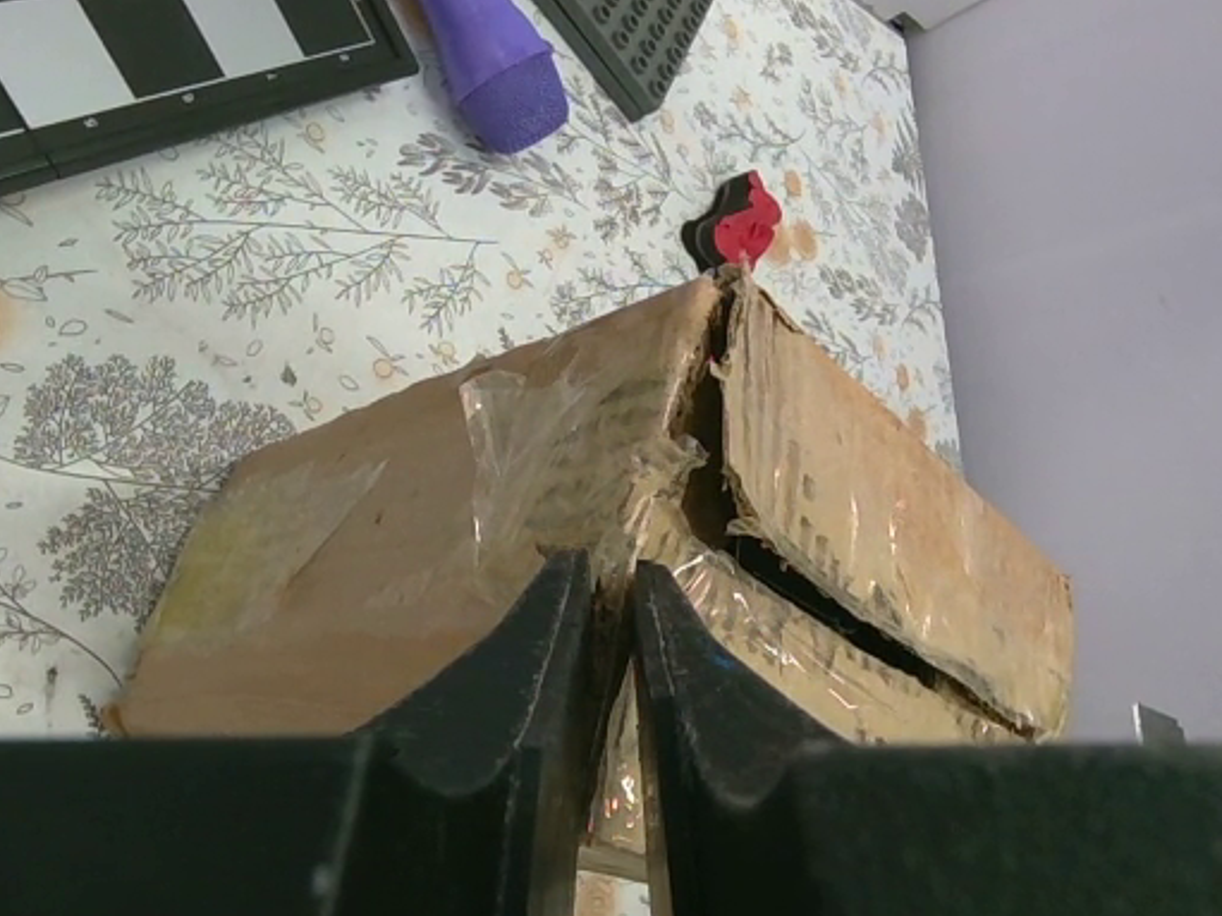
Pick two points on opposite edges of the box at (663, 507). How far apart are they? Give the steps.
True size ≈ 22.8 cm
Opposite edges: (213, 503), (995, 511)
Apparent size = √((995 − 213)² + (511 − 503)²) = 782 px
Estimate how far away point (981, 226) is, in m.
0.81
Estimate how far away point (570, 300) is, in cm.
45.9
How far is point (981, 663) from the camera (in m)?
0.21
